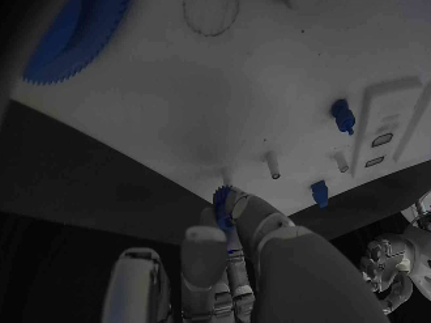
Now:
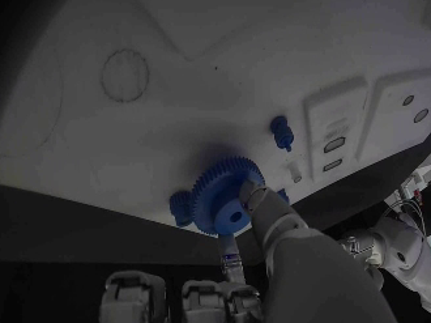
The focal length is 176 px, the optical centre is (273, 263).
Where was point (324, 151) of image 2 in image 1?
[372, 144]
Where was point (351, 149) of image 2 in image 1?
[394, 149]
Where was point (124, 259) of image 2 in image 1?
[149, 232]
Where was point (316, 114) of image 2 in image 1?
[376, 104]
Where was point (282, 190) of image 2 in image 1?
[321, 181]
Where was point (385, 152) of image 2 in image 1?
[420, 157]
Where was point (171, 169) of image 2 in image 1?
[226, 131]
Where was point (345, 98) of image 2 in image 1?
[401, 95]
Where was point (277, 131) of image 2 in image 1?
[339, 113]
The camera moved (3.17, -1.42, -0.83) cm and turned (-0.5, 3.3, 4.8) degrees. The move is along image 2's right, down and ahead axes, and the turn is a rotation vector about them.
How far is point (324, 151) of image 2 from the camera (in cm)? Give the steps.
In image 1: (372, 144)
Lens distortion: too large to triangulate
Estimated depth: about 16.0 cm
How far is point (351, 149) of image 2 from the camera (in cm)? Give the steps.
In image 1: (394, 149)
Lens distortion: too large to triangulate
Estimated depth: about 17.7 cm
